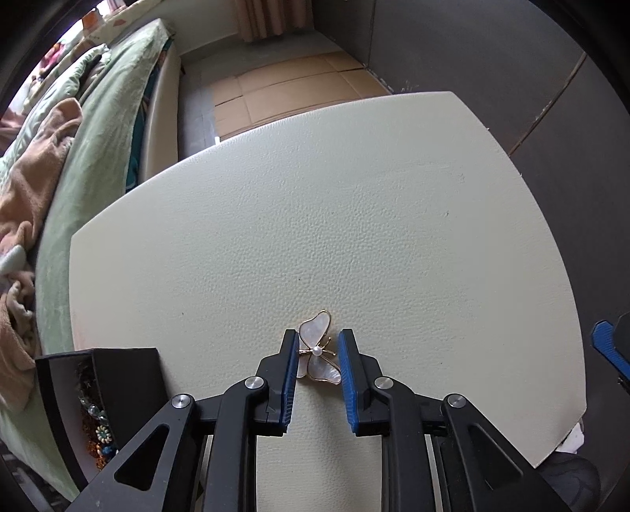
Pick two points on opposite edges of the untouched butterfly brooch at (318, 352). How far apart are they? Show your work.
Real size ≈ 3.9 cm
Edge pixels: (318, 381), (320, 311)
Size in the image = √((320 − 318)² + (381 − 311)²) = 70 px
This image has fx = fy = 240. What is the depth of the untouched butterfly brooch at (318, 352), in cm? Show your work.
Depth = focal length × real size / size in the image = 240 × 3.9 / 70 = 13.4 cm
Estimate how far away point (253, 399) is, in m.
0.071
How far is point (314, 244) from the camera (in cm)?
14.6
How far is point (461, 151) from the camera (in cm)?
15.5
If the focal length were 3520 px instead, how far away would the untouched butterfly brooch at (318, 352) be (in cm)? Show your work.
Depth = focal length × real size / size in the image = 3520 × 3.9 / 70 = 196.1 cm
